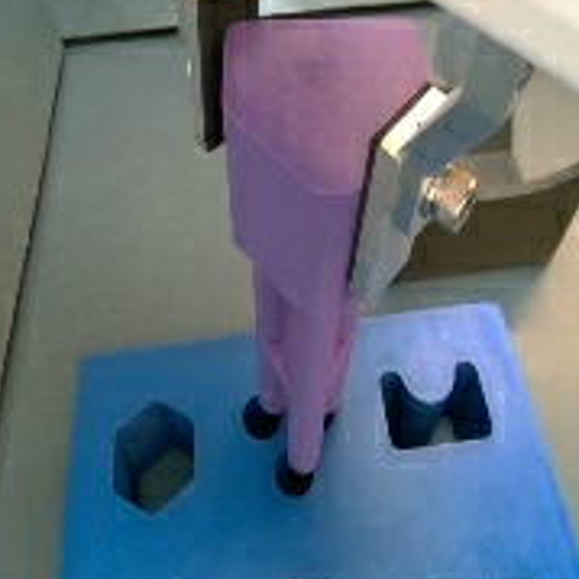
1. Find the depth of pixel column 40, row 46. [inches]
I'd say 16.8 inches.
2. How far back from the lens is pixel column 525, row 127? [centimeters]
40.7 centimeters or so.
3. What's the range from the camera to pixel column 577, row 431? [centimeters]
29.8 centimeters, roughly.
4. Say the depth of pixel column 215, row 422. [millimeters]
I'd say 246 millimeters.
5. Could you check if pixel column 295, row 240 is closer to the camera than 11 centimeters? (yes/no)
No.
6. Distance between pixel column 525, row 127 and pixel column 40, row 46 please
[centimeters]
About 40.7 centimeters, straight-line.
